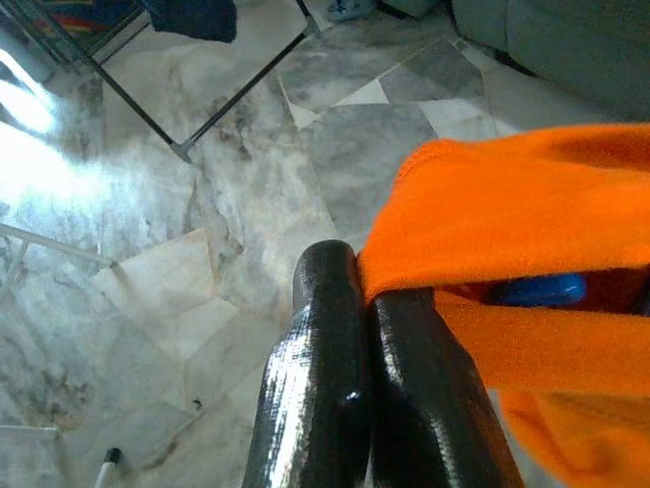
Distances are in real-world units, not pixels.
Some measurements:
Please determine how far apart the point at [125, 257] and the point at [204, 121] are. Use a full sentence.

The segment joining the point at [125, 257] and the point at [204, 121] has a length of 45.7 cm.

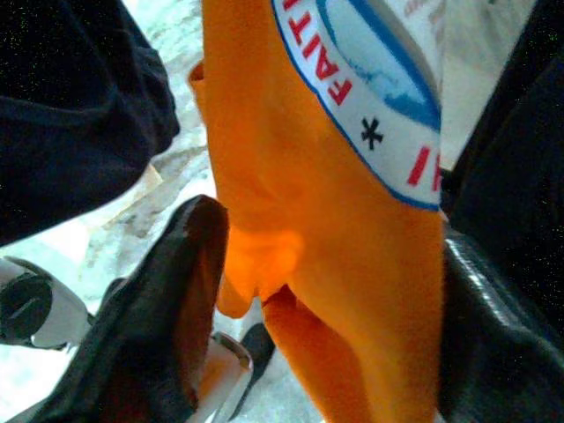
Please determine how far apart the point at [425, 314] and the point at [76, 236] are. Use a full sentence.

The segment joining the point at [425, 314] and the point at [76, 236] has a length of 95.2 cm.

